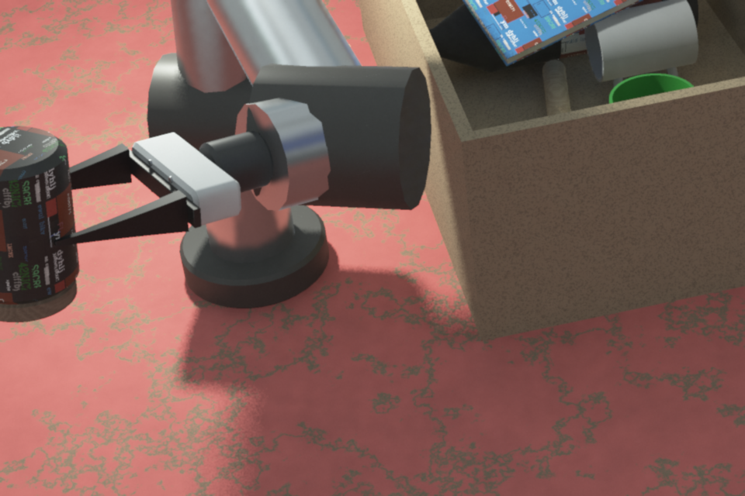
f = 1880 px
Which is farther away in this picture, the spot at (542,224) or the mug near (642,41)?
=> The mug near (642,41)
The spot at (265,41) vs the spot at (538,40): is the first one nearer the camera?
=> Yes
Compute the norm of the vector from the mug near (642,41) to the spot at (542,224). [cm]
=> 38 cm
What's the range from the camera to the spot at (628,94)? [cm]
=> 187 cm
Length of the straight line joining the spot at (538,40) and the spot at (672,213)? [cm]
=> 33 cm
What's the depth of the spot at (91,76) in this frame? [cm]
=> 218 cm
